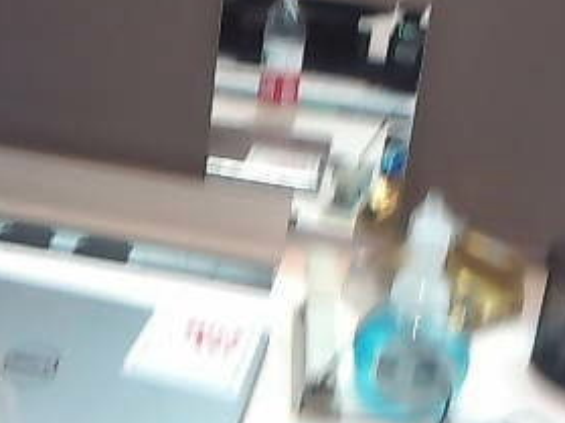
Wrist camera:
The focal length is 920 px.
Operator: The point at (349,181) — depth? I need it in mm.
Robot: The range from the camera to the point at (349,181) is 1074 millimeters.
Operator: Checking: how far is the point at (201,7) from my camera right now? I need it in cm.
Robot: The camera sees the point at (201,7) at a depth of 89.5 centimeters.
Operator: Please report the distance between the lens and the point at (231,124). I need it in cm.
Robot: From the lens, the point at (231,124) is about 129.1 centimeters away.
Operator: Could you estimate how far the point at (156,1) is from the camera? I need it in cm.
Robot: The point at (156,1) sits 89.8 centimeters from the camera.
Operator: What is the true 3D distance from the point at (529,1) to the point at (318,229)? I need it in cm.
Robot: The real-world distance between the point at (529,1) and the point at (318,229) is approximately 31.8 centimeters.
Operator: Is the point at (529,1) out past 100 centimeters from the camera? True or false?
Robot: False.
